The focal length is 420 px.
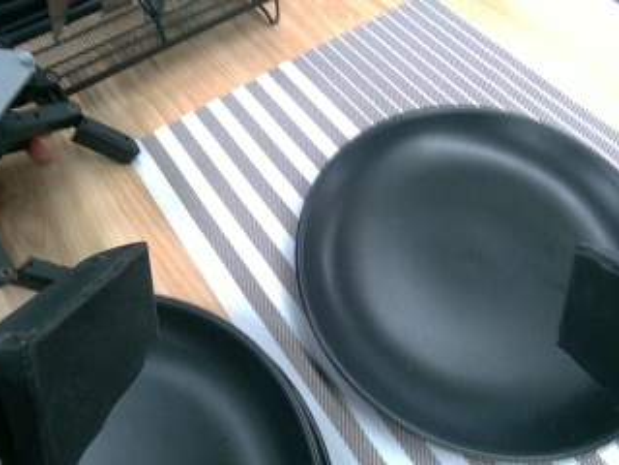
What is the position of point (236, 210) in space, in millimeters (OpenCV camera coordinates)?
(-49, -15, 285)

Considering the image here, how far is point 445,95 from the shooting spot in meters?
0.32

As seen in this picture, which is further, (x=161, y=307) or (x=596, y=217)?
(x=596, y=217)

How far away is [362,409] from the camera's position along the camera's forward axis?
0.23 meters

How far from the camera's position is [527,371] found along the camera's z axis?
0.22 m

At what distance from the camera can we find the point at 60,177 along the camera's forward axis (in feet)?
0.99

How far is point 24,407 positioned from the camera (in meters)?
0.06

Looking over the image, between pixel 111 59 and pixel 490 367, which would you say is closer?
pixel 490 367

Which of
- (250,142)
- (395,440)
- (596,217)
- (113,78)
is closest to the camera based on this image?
(395,440)

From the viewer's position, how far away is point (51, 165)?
0.31m

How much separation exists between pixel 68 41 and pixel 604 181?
42.4cm

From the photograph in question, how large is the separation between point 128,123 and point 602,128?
0.36 meters

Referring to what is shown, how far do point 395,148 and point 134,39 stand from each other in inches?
9.77

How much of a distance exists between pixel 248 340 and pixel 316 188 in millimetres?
99

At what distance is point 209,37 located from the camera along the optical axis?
1.192ft

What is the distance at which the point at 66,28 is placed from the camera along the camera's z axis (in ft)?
1.21

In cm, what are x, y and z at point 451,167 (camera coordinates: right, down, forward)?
(9.6, -4.4, 28.2)

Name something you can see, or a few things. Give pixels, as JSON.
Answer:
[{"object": "black wire basket", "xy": [103, 30]}]
